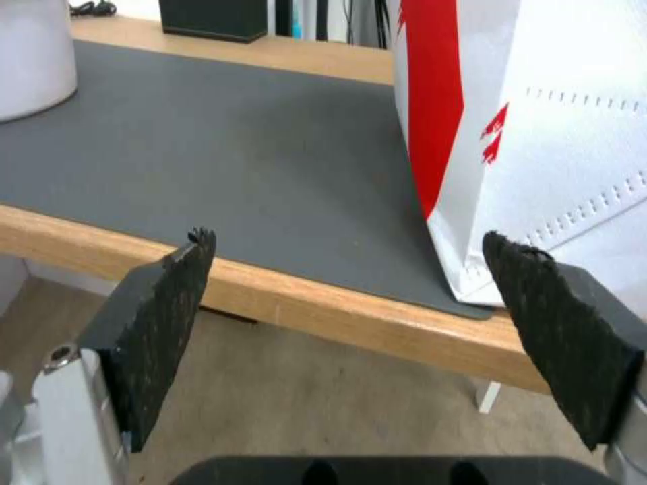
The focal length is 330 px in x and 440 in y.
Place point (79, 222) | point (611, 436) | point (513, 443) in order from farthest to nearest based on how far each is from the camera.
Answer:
1. point (513, 443)
2. point (79, 222)
3. point (611, 436)

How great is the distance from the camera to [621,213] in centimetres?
18.9

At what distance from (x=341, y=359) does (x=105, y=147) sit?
93.8 centimetres

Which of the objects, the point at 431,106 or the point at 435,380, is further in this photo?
the point at 435,380

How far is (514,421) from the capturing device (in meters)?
1.05

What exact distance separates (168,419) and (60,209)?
871 mm

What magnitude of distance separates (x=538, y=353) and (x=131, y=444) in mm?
115

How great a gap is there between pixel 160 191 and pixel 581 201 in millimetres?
315

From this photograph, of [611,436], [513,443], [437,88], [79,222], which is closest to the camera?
[611,436]

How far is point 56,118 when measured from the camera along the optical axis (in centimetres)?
37.3

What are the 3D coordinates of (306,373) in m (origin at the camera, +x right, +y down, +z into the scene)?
(-0.060, 0.331, 1.101)

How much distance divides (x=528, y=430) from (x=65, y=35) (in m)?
1.32

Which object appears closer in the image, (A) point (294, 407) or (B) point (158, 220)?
(B) point (158, 220)

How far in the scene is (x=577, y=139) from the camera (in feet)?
0.58

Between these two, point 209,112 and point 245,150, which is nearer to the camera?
point 245,150

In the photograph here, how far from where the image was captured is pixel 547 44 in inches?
6.35

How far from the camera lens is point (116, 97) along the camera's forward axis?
430 millimetres

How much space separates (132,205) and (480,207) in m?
0.27

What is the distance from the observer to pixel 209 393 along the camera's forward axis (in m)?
1.04

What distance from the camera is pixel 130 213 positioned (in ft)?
0.88

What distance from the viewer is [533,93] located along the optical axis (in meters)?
0.17

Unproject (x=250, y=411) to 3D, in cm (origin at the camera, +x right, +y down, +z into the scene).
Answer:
(-22.9, 39.3, 101.2)

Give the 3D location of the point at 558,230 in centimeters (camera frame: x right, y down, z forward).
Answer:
(14.3, -0.6, 19.8)
